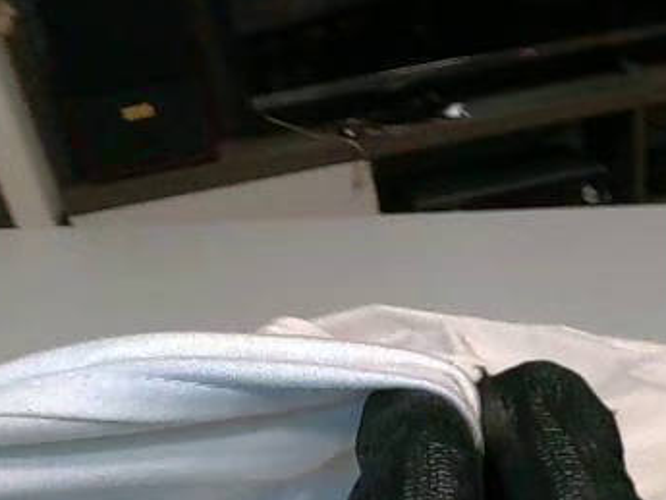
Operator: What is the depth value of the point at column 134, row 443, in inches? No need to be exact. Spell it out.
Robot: Four inches.
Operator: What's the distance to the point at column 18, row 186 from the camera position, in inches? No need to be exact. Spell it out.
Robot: Fifty-three inches.
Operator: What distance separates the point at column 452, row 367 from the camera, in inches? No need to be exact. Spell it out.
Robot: Four inches.
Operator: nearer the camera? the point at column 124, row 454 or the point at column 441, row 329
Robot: The point at column 124, row 454.
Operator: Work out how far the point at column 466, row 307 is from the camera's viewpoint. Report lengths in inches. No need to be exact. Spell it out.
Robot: Nineteen inches.
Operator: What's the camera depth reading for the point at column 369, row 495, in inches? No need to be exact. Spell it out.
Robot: Three inches.
